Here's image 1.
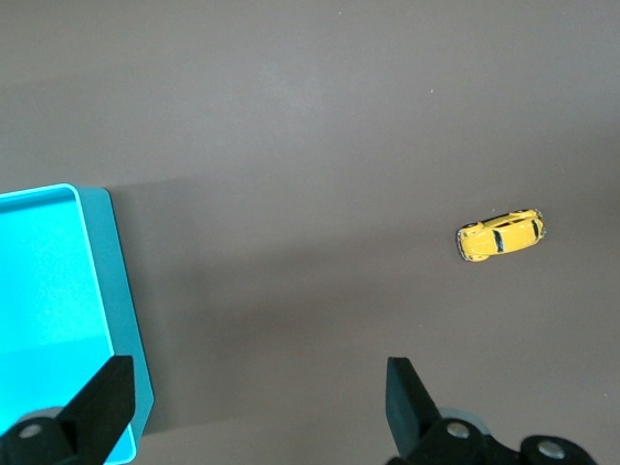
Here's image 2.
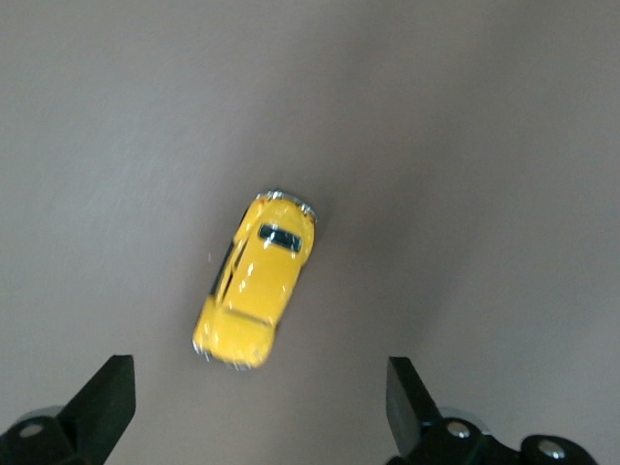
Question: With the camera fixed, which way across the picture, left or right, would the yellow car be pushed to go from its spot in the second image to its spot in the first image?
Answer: Right.

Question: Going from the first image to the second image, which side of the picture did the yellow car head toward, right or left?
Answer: Left.

